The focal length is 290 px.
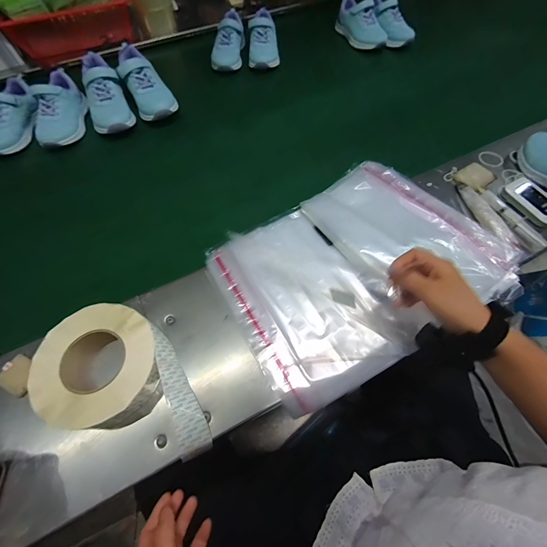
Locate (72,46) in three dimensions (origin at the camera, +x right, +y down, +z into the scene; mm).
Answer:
(-555, -624, 796)

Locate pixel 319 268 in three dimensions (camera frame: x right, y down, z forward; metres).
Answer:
(0.076, -0.008, 0.475)

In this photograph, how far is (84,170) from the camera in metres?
0.74

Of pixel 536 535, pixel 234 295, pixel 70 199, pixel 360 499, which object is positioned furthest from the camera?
pixel 70 199

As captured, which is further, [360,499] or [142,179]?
[142,179]

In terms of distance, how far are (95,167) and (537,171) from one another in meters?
0.99

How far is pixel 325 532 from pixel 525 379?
285 mm

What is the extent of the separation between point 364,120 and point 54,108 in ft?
2.24

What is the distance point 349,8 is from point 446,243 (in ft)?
2.77

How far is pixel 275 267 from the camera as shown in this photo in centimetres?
47.7

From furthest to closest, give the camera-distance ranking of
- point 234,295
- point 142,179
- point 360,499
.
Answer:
point 142,179 > point 234,295 > point 360,499

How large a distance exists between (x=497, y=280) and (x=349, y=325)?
24.0 cm

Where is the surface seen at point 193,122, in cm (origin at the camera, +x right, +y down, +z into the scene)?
(-22.3, -42.0, 80.2)

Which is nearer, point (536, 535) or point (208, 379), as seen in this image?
point (536, 535)

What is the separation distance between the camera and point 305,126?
2.437 feet

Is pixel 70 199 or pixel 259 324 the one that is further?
pixel 70 199

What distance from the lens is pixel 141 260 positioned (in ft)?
2.65

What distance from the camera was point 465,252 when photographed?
1.489 ft

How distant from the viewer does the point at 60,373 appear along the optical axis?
0.36 m

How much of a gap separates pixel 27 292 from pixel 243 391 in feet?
1.78

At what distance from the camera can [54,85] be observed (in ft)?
2.09

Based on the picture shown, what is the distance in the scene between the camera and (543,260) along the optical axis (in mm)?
1205

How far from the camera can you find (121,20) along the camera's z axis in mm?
796
